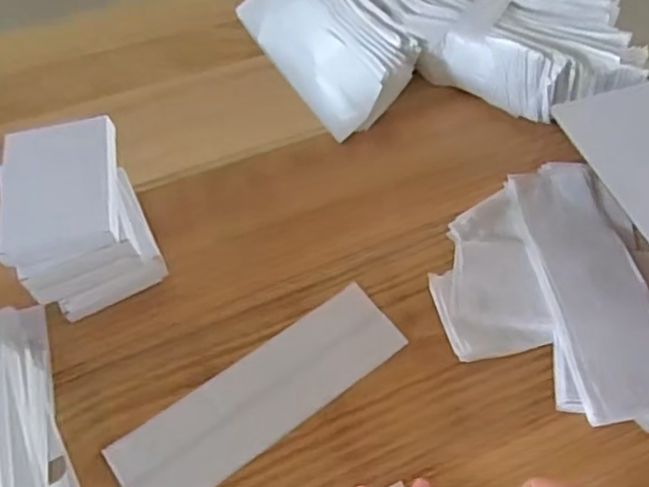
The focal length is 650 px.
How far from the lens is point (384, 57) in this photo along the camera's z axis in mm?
670

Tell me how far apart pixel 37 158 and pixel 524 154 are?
0.45m

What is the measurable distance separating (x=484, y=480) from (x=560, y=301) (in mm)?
169

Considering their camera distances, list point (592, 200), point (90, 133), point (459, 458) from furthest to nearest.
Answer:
point (592, 200)
point (90, 133)
point (459, 458)

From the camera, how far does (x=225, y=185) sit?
0.65 meters

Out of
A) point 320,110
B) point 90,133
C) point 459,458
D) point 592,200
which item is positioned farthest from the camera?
point 320,110

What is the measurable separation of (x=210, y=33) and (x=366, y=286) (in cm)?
38.9

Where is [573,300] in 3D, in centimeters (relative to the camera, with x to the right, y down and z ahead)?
(21.9, 5.0, 54.8)

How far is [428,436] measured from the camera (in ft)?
1.66

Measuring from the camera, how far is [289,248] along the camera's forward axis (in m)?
0.62

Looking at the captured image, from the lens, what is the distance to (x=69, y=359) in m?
0.57

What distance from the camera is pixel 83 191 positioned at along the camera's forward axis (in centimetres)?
51.9

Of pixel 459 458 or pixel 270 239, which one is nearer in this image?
pixel 459 458

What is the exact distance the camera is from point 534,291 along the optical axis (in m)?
0.56

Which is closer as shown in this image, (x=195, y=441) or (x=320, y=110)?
(x=195, y=441)

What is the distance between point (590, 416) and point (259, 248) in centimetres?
32.7

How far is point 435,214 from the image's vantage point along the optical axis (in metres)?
0.63

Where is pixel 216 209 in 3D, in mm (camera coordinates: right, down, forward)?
(-102, -32, 636)

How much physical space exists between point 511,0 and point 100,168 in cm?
44.6

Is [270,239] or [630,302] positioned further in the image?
[270,239]

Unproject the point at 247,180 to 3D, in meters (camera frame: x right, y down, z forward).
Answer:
(-0.075, -0.062, 0.653)

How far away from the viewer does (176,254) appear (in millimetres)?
612

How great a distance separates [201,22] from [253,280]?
14.48 inches
